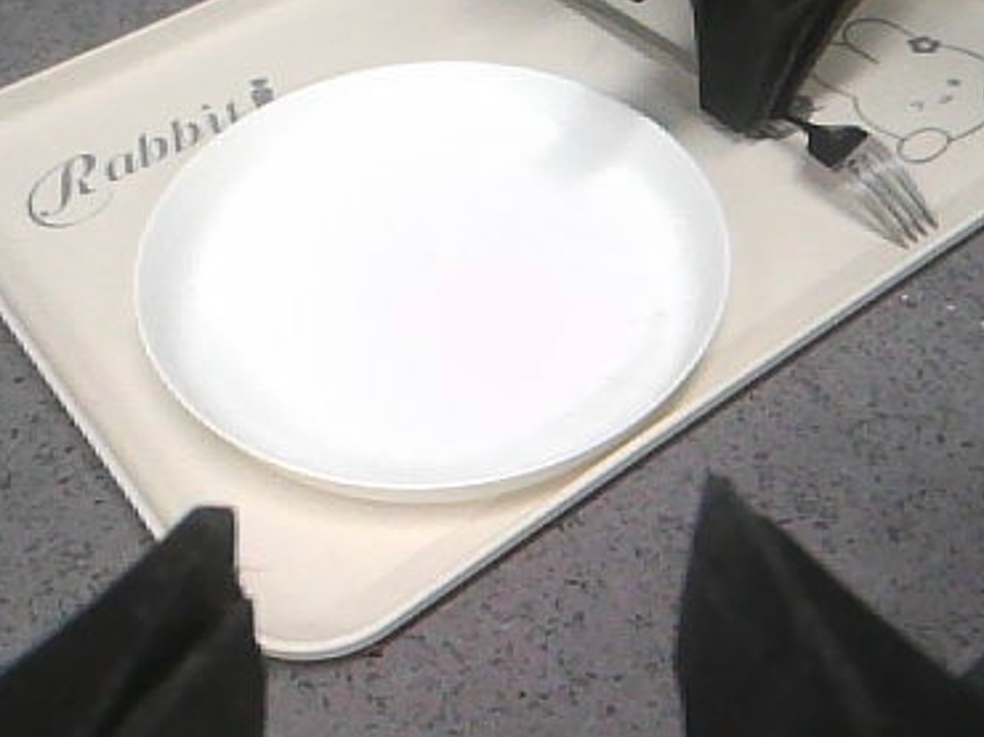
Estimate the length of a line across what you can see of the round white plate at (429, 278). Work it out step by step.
True span ≈ 18.0 cm
Edge pixels: (136, 280), (727, 280)
Apparent span = 727 − 136 = 591 px
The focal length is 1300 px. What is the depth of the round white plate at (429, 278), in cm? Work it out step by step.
Depth = focal length × true span ÷ apparent span = 1300 × 18.0 ÷ 591 = 39.6 cm
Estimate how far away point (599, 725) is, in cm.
31.7
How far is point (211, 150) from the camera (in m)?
0.43
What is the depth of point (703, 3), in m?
0.43
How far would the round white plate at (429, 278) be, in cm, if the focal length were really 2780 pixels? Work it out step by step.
Depth = focal length × true span ÷ apparent span = 2780 × 18.0 ÷ 591 = 84.7 cm
